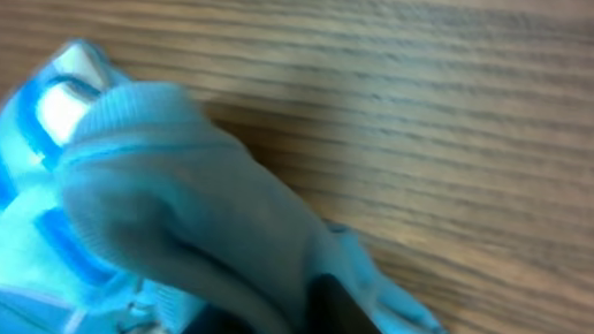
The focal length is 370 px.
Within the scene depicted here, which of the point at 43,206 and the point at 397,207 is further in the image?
the point at 397,207

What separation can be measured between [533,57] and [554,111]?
2.4cm

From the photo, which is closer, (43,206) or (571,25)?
(43,206)

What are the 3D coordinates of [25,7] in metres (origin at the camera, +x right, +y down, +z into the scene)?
(-0.124, -0.073, 0.162)

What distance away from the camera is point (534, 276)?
0.163 m

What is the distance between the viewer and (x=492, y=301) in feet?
0.542

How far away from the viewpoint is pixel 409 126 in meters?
0.160

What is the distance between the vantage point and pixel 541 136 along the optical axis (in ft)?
0.517

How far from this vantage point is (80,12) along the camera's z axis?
0.161 m

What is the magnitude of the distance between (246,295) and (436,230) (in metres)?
0.110

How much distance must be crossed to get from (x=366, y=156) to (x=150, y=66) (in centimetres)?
10.3

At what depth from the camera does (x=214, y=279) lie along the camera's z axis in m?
0.080

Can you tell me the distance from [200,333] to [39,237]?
0.093m

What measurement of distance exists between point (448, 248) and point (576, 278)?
54mm

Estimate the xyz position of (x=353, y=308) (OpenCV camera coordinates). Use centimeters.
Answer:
(1.1, 2.7, 7.3)

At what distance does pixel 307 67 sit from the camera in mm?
159

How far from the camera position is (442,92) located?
6.21 inches

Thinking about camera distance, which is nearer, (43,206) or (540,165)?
(43,206)

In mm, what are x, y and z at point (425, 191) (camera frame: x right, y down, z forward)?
(55, 11, 162)

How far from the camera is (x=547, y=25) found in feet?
0.503

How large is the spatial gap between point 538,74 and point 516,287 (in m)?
0.090
